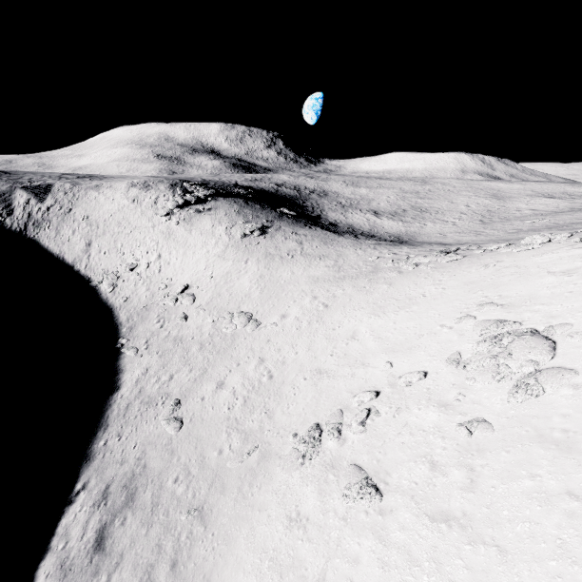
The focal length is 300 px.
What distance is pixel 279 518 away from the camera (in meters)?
10.6

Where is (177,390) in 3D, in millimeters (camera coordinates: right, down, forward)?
(-8198, 7150, 21918)

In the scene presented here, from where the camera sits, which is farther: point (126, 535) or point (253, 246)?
point (253, 246)

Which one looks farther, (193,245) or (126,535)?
(193,245)

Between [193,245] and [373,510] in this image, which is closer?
[373,510]

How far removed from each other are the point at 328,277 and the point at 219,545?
23210 mm

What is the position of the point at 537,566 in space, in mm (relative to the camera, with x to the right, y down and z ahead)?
(4951, 5525, 6147)

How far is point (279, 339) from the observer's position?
78.3 ft

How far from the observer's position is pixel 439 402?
11.6 meters

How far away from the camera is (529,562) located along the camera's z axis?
6.28 meters

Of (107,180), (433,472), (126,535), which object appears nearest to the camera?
(433,472)

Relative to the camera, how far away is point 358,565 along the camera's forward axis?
8.11 meters

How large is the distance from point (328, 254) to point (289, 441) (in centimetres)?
2509

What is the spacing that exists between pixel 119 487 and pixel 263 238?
1259 inches

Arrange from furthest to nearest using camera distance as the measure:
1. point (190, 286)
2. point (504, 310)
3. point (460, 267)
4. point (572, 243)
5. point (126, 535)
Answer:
point (190, 286)
point (460, 267)
point (572, 243)
point (504, 310)
point (126, 535)

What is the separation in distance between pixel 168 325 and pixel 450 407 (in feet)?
87.8

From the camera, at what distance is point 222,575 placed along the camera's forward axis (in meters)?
9.58

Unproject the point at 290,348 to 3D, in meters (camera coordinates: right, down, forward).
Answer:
(-0.05, 4.18, 22.17)

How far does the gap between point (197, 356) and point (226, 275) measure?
1311cm

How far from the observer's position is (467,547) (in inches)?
282

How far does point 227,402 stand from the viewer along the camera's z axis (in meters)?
19.2

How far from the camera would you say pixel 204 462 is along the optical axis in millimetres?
15069

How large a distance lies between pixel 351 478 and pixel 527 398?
623 centimetres
